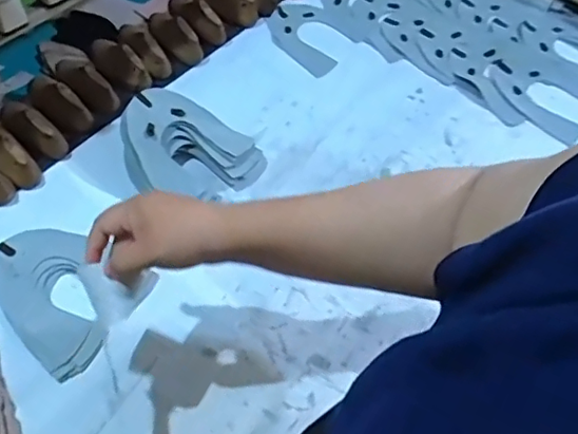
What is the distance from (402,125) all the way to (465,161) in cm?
10.6

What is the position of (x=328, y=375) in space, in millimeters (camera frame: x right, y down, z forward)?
(42, 177, 694)

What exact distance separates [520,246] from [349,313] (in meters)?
0.440

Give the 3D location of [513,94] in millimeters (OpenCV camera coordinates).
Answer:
(354, -198, 962)

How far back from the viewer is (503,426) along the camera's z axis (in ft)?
0.845

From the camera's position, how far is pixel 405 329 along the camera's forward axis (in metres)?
0.733

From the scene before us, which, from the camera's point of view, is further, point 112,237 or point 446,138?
point 446,138

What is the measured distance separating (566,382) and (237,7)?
0.881m

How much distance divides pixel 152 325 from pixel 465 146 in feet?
1.757

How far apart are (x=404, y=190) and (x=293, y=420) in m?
0.314

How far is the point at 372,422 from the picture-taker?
1.131 feet

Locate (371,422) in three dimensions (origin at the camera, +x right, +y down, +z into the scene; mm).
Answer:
(44, 113, 347)

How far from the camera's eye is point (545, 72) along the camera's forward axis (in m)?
0.992

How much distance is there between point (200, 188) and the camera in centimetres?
78.2

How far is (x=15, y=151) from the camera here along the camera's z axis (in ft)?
2.443

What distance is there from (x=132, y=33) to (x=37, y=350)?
0.509m

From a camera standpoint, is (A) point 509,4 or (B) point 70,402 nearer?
(B) point 70,402

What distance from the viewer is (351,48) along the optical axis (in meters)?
0.997

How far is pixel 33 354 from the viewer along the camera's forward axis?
2.180ft

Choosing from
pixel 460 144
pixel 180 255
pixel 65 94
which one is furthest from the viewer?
pixel 460 144

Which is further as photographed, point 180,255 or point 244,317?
point 244,317

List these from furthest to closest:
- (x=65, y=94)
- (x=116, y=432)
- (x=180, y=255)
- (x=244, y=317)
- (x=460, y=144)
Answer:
(x=460, y=144) → (x=65, y=94) → (x=244, y=317) → (x=116, y=432) → (x=180, y=255)

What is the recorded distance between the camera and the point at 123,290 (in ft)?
1.721
